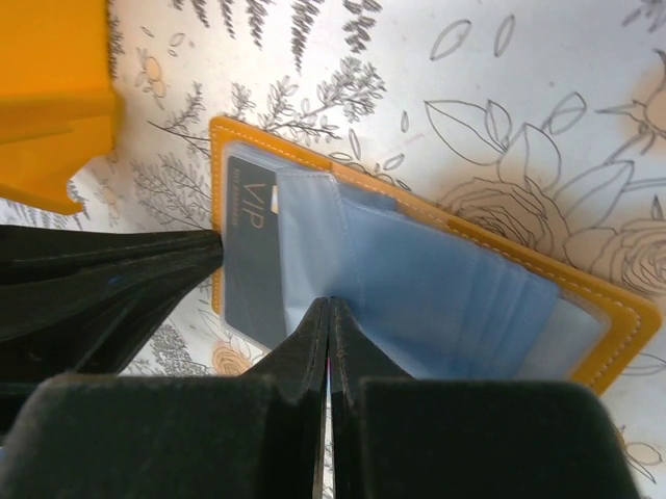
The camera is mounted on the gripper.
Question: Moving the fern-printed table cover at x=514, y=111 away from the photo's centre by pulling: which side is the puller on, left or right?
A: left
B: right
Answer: B

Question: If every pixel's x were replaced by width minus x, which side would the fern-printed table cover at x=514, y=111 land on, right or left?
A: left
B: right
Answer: A

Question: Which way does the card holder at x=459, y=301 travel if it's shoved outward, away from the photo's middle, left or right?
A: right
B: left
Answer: A

